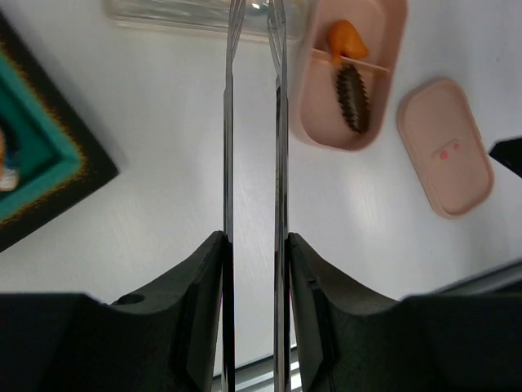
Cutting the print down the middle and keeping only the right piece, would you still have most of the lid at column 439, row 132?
Yes.

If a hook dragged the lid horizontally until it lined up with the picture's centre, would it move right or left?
Left.

